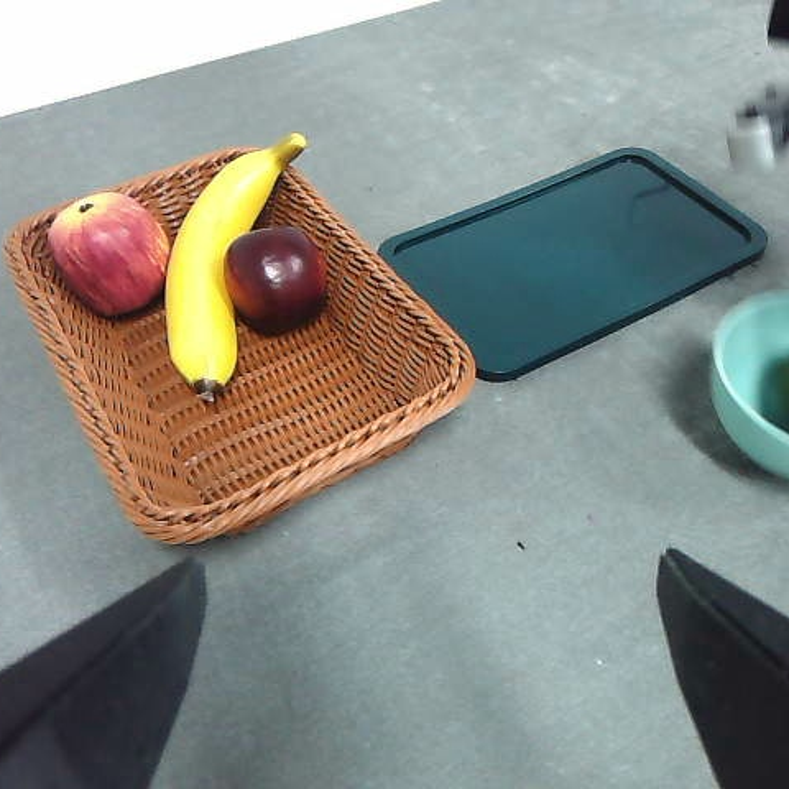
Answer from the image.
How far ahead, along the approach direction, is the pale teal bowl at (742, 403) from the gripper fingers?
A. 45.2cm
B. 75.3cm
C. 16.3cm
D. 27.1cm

D.

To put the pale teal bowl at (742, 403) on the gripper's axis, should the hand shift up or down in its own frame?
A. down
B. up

A.

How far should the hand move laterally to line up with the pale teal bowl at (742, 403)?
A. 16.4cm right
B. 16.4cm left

A.

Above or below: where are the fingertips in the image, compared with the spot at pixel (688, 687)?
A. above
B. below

A.

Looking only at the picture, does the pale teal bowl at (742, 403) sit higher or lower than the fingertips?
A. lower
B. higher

B.

